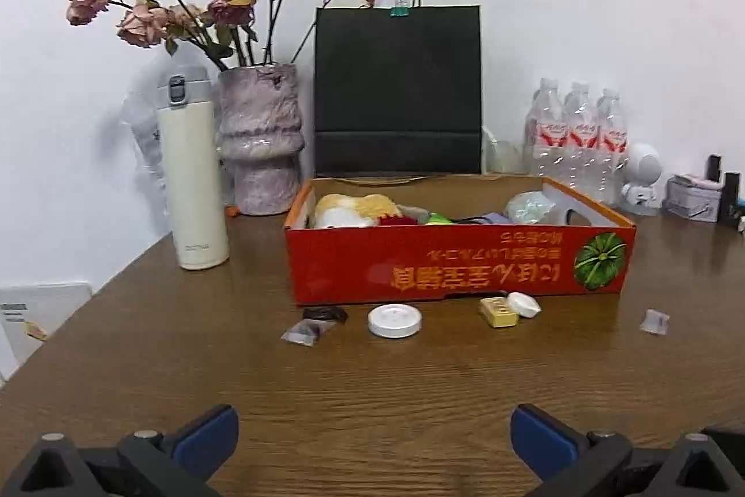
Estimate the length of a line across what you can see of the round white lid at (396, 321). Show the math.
Real size: about 4.2 cm
Edges: (367, 321), (422, 321)
Size in pixels = 422 - 367 = 55 px
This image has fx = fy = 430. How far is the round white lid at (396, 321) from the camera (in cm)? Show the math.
Distance = focal length * real size / size in pixels = 430 * 4.2 / 55 = 32.8 cm
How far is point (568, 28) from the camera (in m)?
0.592
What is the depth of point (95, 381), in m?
0.276
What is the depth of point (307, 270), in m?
0.356
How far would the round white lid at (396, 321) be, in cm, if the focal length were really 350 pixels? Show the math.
Distance = focal length * real size / size in pixels = 350 * 4.2 / 55 = 26.7 cm
